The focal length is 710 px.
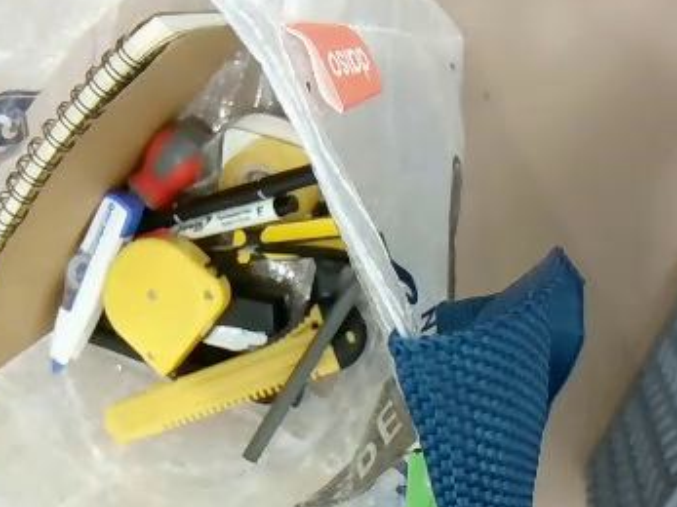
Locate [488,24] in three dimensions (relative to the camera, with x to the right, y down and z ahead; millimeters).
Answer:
(69, -109, 318)

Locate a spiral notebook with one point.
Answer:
(49, 203)

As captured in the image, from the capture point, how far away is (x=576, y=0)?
12.15 inches

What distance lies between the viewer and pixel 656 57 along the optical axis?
1.002ft

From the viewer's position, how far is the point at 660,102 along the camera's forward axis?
30.9 cm

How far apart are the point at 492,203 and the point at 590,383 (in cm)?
10.2

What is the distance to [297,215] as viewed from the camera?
257 mm

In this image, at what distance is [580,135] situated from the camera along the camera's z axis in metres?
0.318

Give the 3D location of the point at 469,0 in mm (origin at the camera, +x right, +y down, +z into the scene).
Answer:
(60, -121, 319)

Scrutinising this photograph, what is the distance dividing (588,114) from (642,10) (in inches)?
2.30

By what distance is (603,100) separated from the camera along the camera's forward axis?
1.029 ft

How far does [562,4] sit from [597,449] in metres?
0.217

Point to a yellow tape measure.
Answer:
(166, 301)

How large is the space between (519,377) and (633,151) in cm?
25.9

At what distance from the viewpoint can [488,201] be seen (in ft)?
1.080

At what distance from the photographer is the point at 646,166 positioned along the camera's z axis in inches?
12.38
